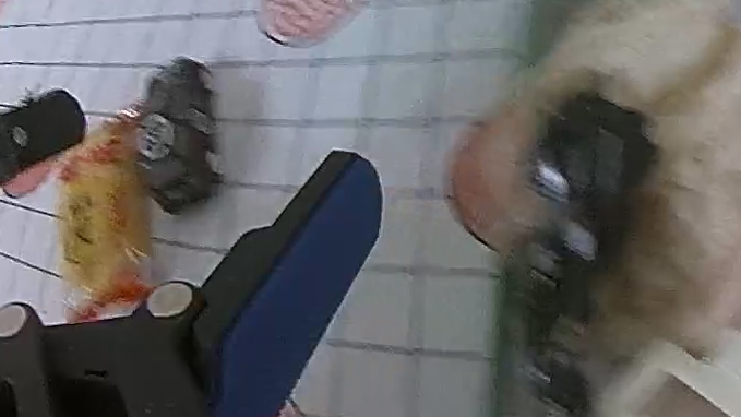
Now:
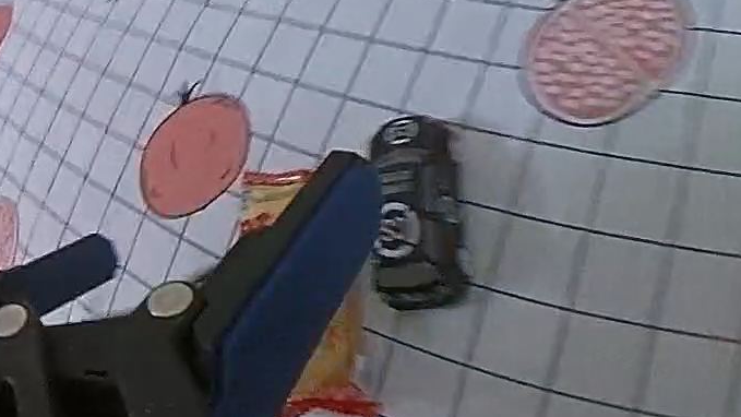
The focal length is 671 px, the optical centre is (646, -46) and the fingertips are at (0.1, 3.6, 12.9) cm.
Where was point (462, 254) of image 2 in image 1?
[211, 157]
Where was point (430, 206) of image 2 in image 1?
[181, 115]
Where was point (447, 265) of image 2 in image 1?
[196, 162]
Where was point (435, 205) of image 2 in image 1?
[186, 115]
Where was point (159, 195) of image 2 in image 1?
[13, 182]
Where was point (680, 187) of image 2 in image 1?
[374, 76]
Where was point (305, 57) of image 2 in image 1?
[109, 44]
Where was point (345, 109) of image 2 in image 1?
[137, 74]
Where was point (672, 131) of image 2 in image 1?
[369, 35]
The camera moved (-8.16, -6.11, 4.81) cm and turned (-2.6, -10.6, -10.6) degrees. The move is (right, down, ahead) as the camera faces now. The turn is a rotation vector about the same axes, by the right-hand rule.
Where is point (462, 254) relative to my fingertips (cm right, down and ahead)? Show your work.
Same point in image 1: (211, 157)
Lens distortion: large, but it has little effect on this depth
With the camera's turn undone = (211, 157) rotated by (2.6, 10.6, 10.6) degrees = (350, 43)
Disparity in y = 43 - 254 = -211 px
Pixels from centre = 43 - (-46) = 89 px
Depth = (focal length × move down - pixels from centre × move ahead) / disparity = (671 × (-6.11) - 89 × 4.81) / (-211) = (-4099.81 - 428.09) / (-211) = -4527.9 / (-211) = 21.5 cm
Right of the camera ≈ -6.6 cm
Down from the camera ≈ 10.7 cm
Offset = (right, down, depth) - fingertips = (-6.6, 10.7, 21.5) - (0.1, 3.6, 12.9) = (-6.7, 7.1, 8.6) cm
Is that point where the fingertips would close? no
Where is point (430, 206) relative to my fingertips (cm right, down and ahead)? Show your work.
Same point in image 1: (181, 115)
Lens distortion: large, but it has little effect on this depth
With the camera's turn undone = (181, 115) rotated by (2.6, 10.6, 10.6) degrees = (331, 1)
Disparity in y = 1 - 206 = -205 px
Pixels from centre = 1 - (-46) = 47 px
Depth = (focal length × move down - pixels from centre × move ahead) / disparity = (671 × (-6.11) - 47 × 4.81) / (-205) = (-4099.81 - 226.07) / (-205) = -4325.88 / (-205) = 21.1 cm
Right of the camera ≈ -7.5 cm
Down from the camera ≈ 8.6 cm
Offset = (right, down, depth) - fingertips = (-7.5, 8.6, 21.1) - (0.1, 3.6, 12.9) = (-7.6, 5.0, 8.2) cm
Is that point where the fingertips would close? no
